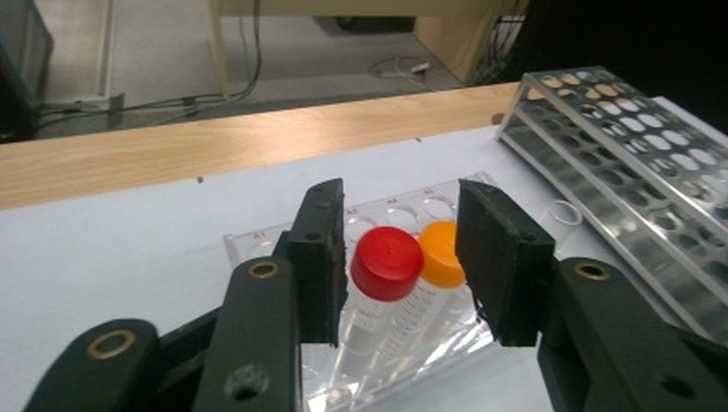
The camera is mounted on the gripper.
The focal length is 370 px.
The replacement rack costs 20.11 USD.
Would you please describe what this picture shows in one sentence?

A black two-fingered gripper is positioned around a red-capped tube and an orange-capped tube in a clear rack on a white-covered table, with a silver rack full of round holes to the right.

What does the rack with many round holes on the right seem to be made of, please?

Shiny metal

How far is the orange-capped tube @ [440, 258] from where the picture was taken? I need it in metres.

0.12 m

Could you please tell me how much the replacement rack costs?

20.11 USD

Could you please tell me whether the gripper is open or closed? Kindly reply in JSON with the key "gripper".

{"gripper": "open"}

